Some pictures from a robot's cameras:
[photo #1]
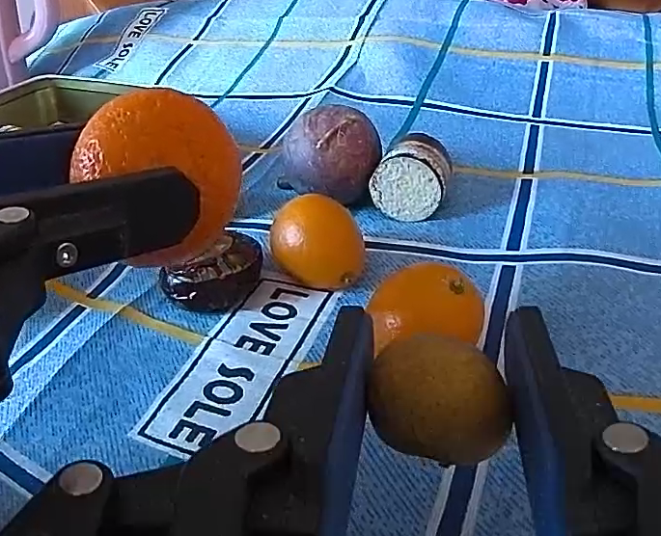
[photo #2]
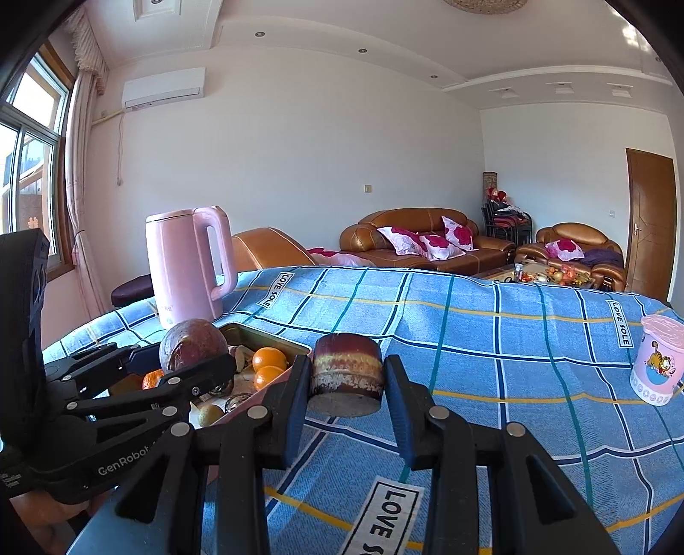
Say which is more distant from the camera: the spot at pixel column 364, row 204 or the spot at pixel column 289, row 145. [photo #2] spot at pixel column 364, row 204
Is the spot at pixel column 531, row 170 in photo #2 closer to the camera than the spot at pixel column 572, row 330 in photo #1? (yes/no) no
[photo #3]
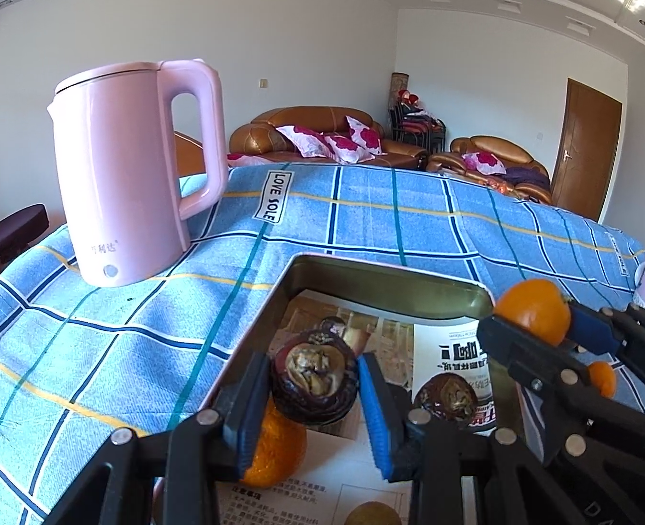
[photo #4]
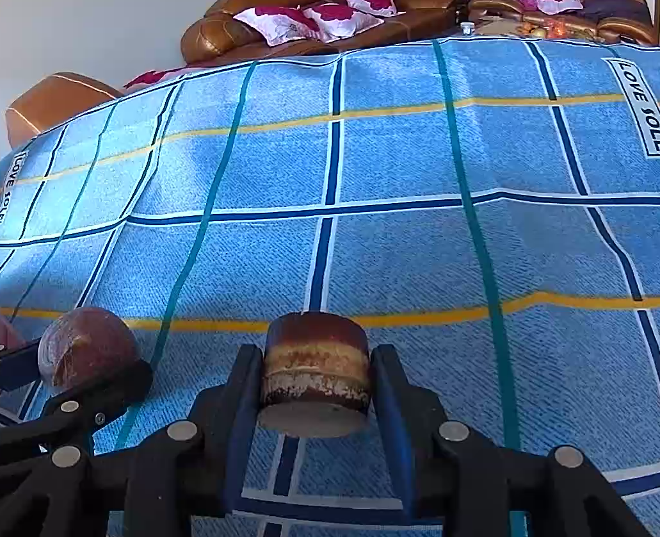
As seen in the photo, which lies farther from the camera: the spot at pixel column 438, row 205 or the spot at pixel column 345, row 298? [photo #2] spot at pixel column 438, row 205
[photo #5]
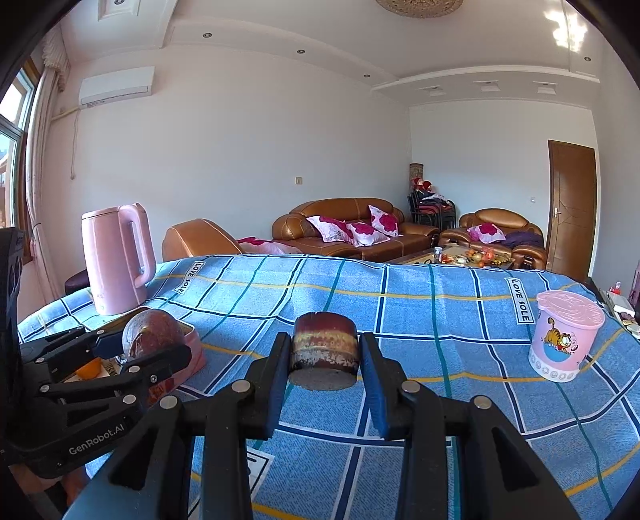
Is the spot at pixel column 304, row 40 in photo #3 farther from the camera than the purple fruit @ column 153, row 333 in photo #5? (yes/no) yes
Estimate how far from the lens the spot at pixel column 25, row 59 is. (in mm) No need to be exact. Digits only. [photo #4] 1433
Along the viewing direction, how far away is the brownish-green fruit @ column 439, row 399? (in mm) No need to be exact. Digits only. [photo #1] 101
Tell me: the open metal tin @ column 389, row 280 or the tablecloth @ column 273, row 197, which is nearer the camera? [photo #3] open metal tin
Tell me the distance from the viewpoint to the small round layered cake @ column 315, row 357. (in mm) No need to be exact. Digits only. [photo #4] 103
